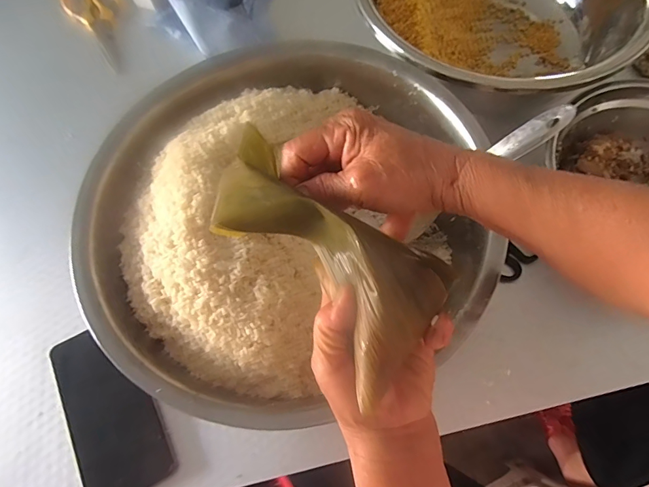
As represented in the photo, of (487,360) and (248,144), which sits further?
(487,360)

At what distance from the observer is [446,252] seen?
423 millimetres

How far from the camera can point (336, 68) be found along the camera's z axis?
46.4cm

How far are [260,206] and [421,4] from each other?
410 millimetres

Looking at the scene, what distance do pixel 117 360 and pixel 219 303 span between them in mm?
87

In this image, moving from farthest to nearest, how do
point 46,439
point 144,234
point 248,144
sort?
point 46,439, point 144,234, point 248,144

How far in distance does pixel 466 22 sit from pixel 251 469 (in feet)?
2.012

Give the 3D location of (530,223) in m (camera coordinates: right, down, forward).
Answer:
(0.123, -0.012, 0.242)

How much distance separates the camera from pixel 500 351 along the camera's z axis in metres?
0.411

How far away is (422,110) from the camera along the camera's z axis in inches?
16.96

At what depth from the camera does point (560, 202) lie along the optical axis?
0.231 meters

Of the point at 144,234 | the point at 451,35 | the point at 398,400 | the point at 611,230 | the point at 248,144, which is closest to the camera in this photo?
the point at 611,230

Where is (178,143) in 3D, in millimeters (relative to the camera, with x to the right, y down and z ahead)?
(-133, -92, 392)

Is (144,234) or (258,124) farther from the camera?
(258,124)

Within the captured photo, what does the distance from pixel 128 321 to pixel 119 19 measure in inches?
19.28

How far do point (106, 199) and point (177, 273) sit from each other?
0.132 metres

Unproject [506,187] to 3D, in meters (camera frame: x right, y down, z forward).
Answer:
(0.107, -0.033, 0.239)

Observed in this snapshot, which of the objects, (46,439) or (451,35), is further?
(451,35)

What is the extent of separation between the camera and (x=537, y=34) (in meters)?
0.567

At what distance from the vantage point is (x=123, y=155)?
431mm

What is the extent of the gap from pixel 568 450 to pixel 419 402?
2.329 ft

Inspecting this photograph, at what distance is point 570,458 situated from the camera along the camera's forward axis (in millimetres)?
745

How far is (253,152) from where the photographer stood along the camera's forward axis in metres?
0.291
